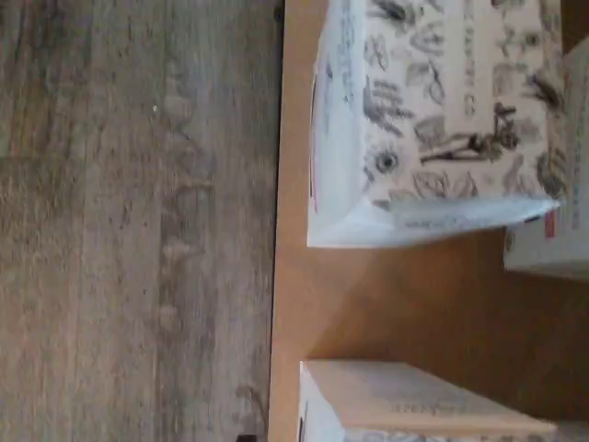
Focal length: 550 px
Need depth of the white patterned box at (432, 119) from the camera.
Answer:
approximately 16.9cm
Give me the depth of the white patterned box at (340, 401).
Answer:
approximately 20.0cm
